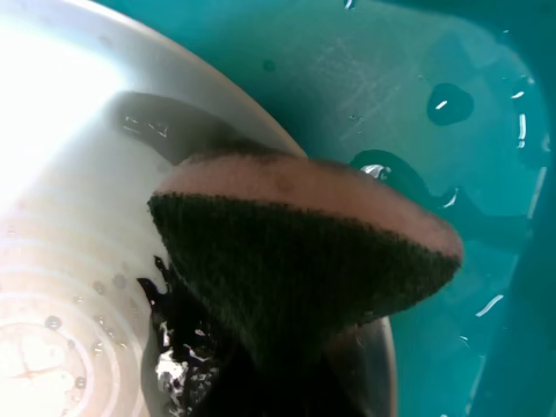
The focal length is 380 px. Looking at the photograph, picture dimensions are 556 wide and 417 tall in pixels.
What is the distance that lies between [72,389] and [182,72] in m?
0.091

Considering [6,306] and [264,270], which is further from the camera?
[6,306]

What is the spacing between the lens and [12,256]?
0.315 feet

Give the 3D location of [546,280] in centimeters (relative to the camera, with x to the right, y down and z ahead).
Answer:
(7.0, 1.9, 9.8)

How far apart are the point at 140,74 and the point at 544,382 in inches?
5.07

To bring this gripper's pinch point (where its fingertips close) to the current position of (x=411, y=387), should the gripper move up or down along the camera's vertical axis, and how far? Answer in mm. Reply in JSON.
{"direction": "down", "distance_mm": 18}

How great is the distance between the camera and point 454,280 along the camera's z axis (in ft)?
0.340

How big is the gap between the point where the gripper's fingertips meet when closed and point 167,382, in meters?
0.034

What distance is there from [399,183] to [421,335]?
4.4cm

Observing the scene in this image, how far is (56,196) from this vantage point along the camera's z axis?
9.4cm

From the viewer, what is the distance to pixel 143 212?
0.314 feet

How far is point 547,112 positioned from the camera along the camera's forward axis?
0.094 metres

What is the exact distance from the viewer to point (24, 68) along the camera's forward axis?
8.6 centimetres

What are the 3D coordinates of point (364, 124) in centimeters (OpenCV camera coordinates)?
(2.2, -2.1, 9.4)

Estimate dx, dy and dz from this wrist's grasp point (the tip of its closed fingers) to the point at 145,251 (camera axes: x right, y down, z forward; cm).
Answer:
(-3.4, -2.3, 0.3)

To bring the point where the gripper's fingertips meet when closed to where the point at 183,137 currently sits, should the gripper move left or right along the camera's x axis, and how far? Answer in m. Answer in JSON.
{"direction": "left", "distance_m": 0.023}

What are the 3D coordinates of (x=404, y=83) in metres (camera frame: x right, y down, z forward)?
(0.031, -0.031, 0.092)

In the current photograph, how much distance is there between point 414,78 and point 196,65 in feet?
0.174

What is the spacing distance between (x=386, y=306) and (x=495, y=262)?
0.158 ft

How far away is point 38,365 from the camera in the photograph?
0.335 feet

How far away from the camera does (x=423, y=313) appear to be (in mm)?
105

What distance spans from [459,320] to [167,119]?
0.096m

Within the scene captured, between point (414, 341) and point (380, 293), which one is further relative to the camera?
point (414, 341)

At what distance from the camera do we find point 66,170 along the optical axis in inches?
3.66

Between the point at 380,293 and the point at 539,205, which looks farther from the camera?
the point at 539,205
